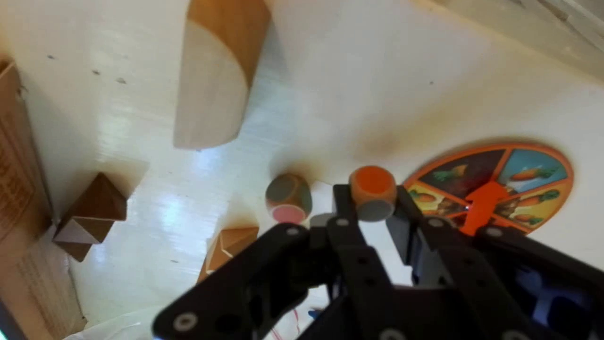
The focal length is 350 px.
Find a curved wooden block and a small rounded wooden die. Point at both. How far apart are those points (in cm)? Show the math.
Curved wooden block: pixel (213, 89), depth ≈ 11.4 cm
Small rounded wooden die: pixel (373, 181), depth ≈ 15.0 cm
Gap across the image ≈ 6.8 cm
Depth gap = 15.0 − 11.4 = 3.6 cm
Distance = √(gap across the image² + depth gap²) = √(6.8² + 3.6²) = 7.7 cm
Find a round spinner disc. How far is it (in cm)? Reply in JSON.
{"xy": [528, 167], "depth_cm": 16.5}
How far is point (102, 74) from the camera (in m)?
0.137
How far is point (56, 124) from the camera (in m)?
0.156
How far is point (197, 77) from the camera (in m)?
0.110
